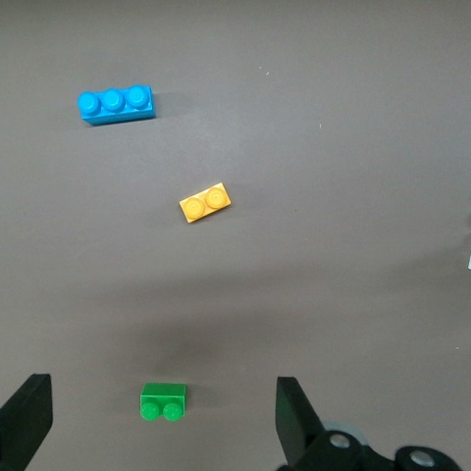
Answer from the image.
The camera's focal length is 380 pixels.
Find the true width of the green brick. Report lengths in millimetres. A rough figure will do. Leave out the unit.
62

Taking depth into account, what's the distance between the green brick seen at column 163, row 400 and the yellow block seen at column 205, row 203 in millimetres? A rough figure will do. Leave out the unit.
279

